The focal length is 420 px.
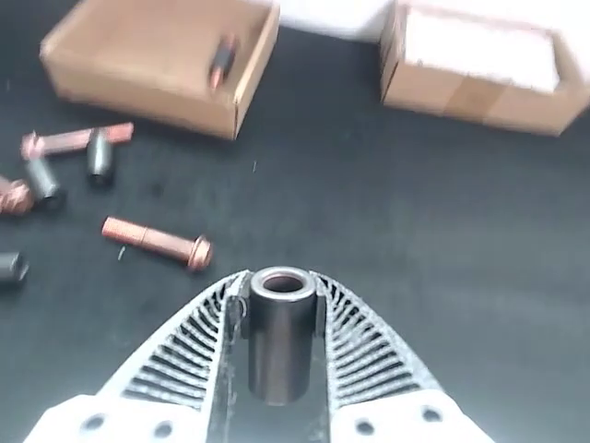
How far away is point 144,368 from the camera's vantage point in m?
0.09

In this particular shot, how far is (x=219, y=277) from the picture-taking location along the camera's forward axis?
0.981 ft

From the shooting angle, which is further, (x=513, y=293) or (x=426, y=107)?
(x=426, y=107)

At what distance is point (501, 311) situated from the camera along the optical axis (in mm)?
308

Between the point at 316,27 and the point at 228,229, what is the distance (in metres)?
0.29

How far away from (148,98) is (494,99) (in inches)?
12.45

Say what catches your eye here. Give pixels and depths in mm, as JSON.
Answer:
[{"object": "lone bolt", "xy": [158, 242], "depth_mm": 298}]

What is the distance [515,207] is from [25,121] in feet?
1.41

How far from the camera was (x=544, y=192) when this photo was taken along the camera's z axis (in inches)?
14.98

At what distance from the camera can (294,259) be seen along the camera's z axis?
31.4 cm

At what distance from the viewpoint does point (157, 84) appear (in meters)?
0.34

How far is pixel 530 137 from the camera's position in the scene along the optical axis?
422 mm

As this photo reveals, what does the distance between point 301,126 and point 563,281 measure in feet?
0.83

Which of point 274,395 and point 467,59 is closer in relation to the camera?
point 274,395

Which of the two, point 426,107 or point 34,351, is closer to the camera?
point 34,351

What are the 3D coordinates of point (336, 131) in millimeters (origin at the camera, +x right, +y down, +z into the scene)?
(41, -79, 399)

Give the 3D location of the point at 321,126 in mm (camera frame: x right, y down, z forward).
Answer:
(27, -84, 400)

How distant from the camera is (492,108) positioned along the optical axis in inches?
16.07
